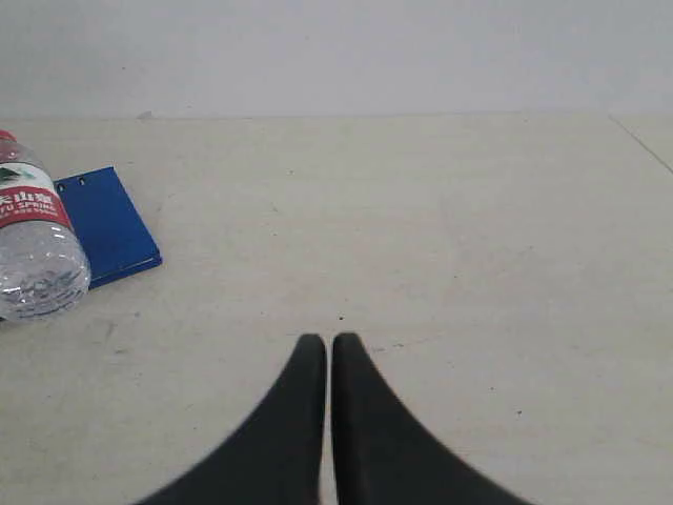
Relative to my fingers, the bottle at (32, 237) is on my left.
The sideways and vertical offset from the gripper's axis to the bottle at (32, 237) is 7.6 in to the left and 1.9 in down.
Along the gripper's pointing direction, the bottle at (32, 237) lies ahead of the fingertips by 8.5 in.
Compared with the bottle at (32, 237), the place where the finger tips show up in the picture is lower.
